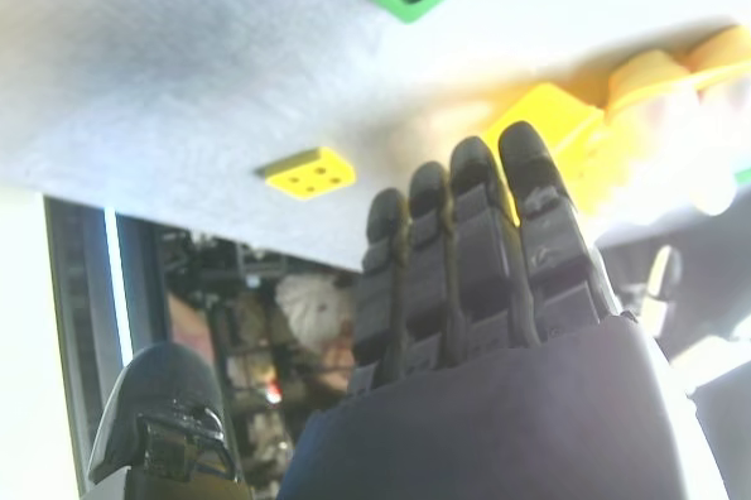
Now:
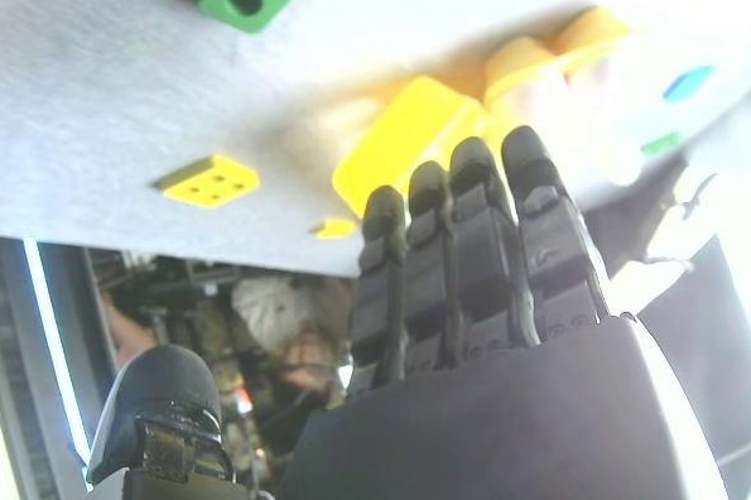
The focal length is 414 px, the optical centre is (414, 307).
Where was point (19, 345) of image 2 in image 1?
[91, 317]
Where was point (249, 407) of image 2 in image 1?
[277, 399]
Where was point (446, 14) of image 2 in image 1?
[589, 20]
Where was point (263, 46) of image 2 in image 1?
[406, 38]
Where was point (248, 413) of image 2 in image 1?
[275, 405]
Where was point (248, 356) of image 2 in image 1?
[282, 350]
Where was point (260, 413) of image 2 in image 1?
[287, 407]
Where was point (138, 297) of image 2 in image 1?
[192, 282]
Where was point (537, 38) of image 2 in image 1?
[670, 53]
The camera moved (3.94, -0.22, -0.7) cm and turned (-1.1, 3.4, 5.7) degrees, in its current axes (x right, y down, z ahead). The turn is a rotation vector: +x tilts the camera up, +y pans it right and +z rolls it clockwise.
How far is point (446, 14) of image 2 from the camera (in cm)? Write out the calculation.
Match in image 1: (589, 20)
Lens distortion: small
Without the rotation = (589, 20) rotated by (1.1, -3.4, -5.7) degrees = (534, 0)
Parallax in x = 534 - 446 = 88 px
Pixels from centre = 534 - 414 = 120 px
Depth = (focal length * move right - pixels from centre * move ahead) / parallax = (414 * 3.94 - 120 * (-0.7)) / 88 = (1631.16 - (-84)) / 88 = 1715.16 / 88 = 19.5 cm
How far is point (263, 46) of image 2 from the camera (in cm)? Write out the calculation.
Match in image 1: (406, 38)
Lens distortion: small
Without the rotation = (406, 38) rotated by (1.1, -3.4, -5.7) degrees = (354, 29)
Parallax in x = 354 - 263 = 91 px
Pixels from centre = 354 - 414 = -60 px
Depth = (focal length * move right - pixels from centre * move ahead) / parallax = (414 * 3.94 - (-60) * (-0.7)) / 91 = (1631.16 - 42) / 91 = 1589.16 / 91 = 17.5 cm
